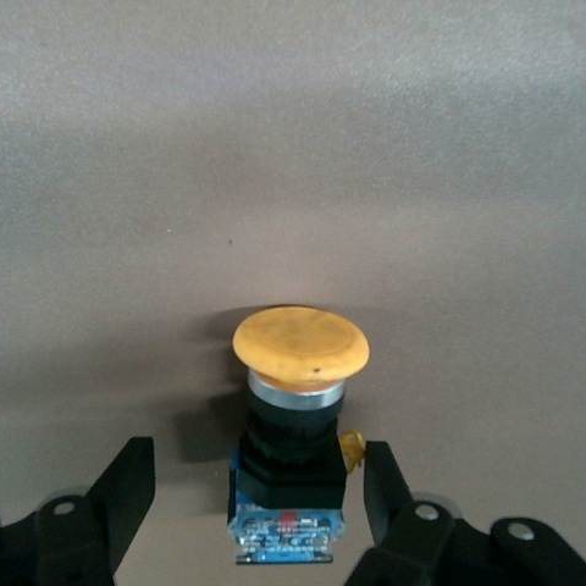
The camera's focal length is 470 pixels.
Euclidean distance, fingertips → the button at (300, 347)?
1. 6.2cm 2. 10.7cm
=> 1
